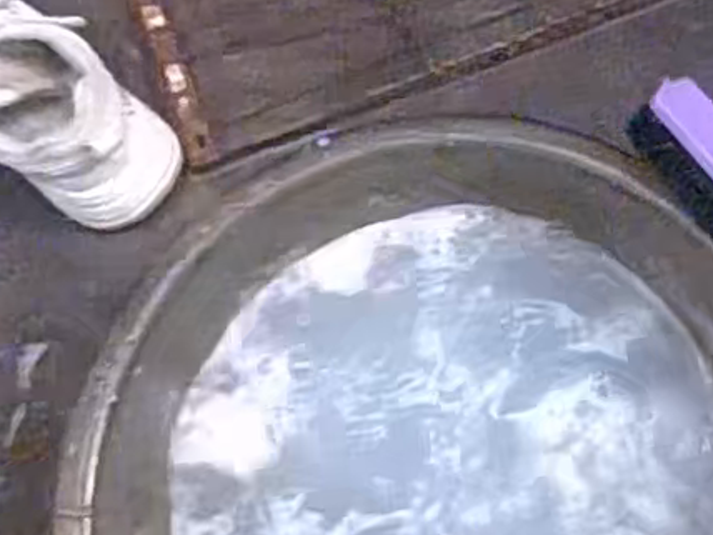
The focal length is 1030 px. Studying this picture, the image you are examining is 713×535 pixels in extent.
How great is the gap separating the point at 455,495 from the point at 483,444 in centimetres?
2.8

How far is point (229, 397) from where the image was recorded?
0.534 metres

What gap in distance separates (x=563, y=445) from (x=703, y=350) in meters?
0.087

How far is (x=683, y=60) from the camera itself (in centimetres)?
63.0

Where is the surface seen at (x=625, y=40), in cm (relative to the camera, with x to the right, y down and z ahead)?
(17.0, -14.3, 62.8)

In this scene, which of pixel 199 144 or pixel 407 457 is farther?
pixel 199 144

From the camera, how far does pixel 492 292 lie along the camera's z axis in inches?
20.86

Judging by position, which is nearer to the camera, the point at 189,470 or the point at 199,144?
the point at 189,470

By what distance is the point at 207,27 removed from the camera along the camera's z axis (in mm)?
670

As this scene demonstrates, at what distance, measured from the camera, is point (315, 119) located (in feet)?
2.133

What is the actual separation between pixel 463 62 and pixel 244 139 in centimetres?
14.6

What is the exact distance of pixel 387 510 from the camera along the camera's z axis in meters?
0.516

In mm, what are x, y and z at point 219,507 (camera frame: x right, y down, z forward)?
(-65, 117, 529)

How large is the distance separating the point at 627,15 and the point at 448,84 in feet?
0.401

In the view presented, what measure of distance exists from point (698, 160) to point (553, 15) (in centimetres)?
23.4

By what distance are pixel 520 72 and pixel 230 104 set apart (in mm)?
182

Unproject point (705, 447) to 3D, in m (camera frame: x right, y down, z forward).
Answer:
(0.177, 0.092, 0.512)

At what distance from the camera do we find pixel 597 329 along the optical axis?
0.526 m

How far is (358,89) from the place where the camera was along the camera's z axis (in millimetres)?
651

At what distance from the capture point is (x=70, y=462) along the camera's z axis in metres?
0.479
